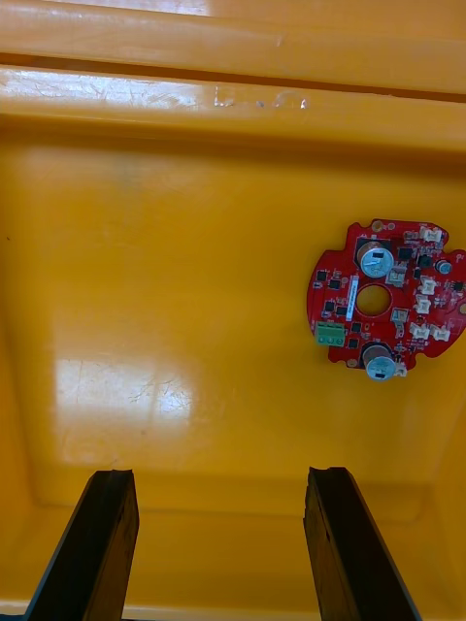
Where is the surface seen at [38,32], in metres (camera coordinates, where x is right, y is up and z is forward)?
(-0.059, 0.085, 0.120)

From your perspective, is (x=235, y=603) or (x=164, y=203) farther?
(x=235, y=603)

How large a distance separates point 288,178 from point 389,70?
0.261 ft

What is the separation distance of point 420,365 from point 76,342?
0.218m

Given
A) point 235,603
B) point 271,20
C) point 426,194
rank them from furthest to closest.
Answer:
point 235,603 → point 426,194 → point 271,20

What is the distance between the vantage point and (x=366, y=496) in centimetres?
28.5

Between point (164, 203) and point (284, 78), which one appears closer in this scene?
point (284, 78)

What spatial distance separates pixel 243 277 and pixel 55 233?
0.352 ft

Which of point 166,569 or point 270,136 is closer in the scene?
point 270,136

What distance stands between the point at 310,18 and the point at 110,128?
4.27 inches

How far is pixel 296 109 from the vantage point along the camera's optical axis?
12.8cm

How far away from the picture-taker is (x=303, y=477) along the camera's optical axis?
0.278m

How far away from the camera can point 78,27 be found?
0.119 m

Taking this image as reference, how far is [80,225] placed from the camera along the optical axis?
0.684 ft

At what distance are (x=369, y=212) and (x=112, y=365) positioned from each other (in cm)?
17.8

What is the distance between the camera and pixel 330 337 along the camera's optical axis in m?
0.225

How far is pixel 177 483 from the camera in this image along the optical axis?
280 millimetres

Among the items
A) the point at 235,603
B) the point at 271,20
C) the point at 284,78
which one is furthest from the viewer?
the point at 235,603

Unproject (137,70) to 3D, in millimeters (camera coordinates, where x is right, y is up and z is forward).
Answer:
(-28, 76, 124)

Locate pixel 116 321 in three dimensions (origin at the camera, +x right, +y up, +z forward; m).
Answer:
(-0.064, -0.012, 0.231)

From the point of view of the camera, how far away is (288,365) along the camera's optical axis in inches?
9.54

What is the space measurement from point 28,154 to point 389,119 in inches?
6.72

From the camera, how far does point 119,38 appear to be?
12.0 cm
